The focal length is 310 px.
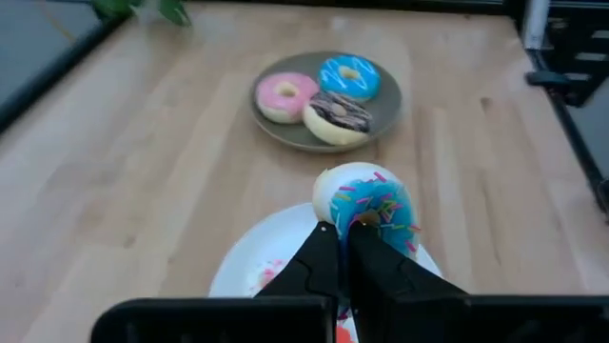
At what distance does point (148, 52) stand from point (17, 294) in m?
0.395

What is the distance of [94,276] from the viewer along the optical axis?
0.286 m

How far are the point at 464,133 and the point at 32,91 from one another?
1.986ft

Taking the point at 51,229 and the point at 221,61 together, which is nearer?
the point at 51,229

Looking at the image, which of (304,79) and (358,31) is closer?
(304,79)

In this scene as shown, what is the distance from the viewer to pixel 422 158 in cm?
36.4

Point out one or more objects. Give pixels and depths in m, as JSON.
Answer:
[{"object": "tiny blue donut", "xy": [369, 207], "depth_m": 0.108}]

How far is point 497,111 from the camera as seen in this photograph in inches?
16.22

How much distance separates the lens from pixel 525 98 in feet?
1.402

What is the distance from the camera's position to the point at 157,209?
1.078ft

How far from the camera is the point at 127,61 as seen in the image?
0.504 metres

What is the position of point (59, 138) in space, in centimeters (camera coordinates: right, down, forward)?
(-32.3, -4.7, 39.7)

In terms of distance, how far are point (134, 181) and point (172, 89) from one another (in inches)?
6.69

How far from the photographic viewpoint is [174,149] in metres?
0.382

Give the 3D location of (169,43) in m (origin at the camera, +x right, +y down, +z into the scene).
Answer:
(-0.239, -0.229, 0.534)

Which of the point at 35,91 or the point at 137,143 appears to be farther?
the point at 35,91

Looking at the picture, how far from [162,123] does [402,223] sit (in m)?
0.386

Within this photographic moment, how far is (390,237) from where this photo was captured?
11.0 cm
